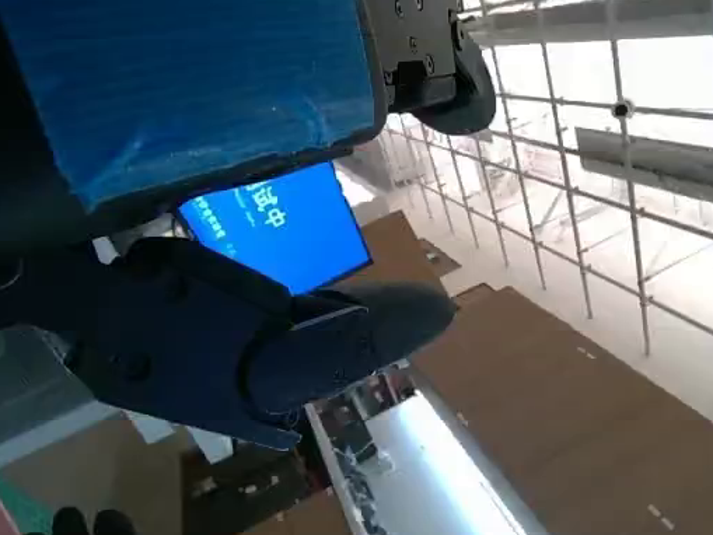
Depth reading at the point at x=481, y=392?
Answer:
Close to 9.5 feet.
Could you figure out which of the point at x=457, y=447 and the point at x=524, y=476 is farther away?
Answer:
The point at x=457, y=447 is more distant.
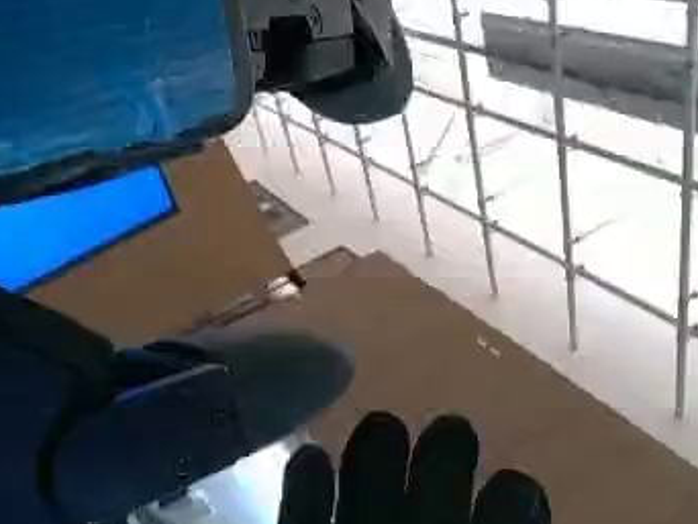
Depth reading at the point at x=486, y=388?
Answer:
Close to 9.5 feet.
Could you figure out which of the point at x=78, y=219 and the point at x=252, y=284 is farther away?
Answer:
The point at x=252, y=284 is more distant.
